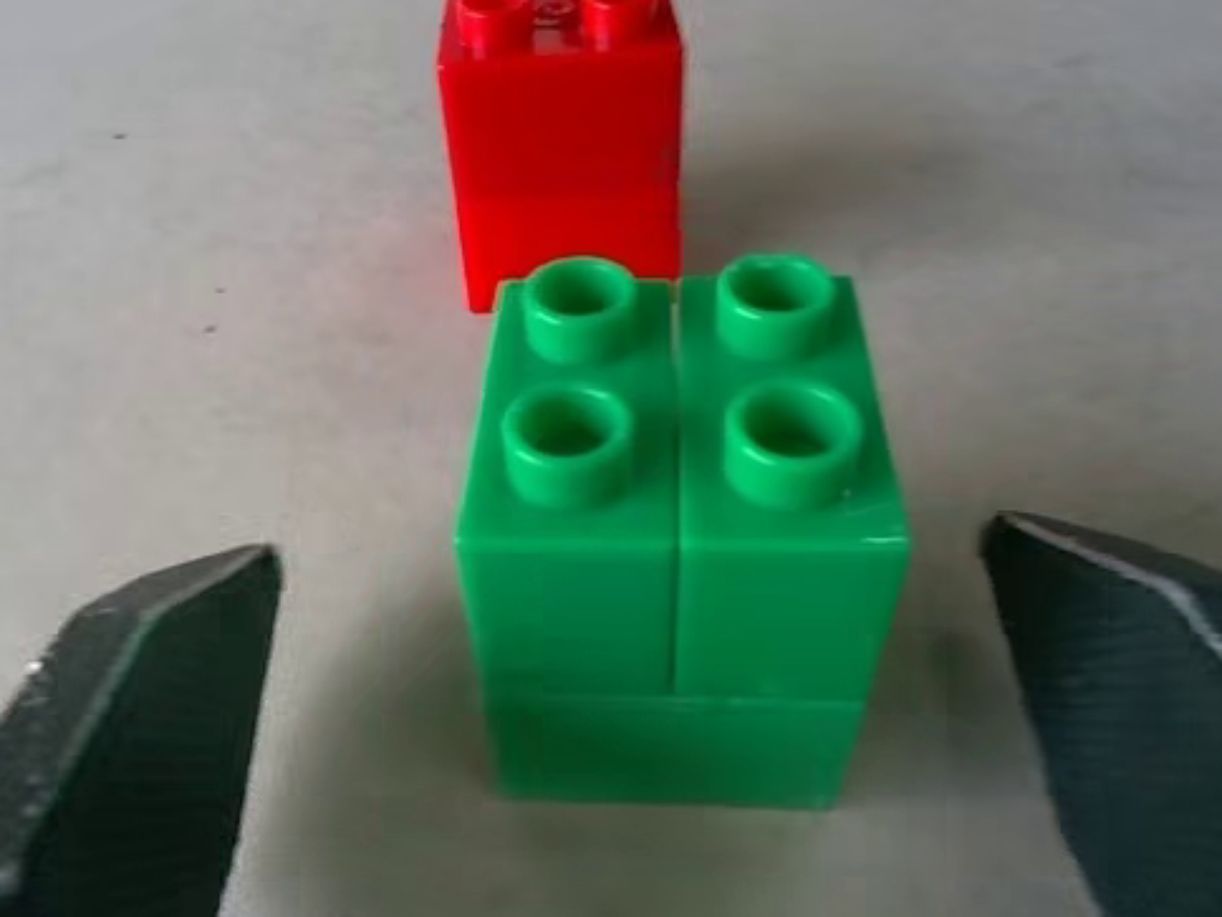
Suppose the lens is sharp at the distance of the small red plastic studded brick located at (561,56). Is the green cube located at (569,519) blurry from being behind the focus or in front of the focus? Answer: In front of the focus.
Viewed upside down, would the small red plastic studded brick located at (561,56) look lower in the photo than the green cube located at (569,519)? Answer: Yes.
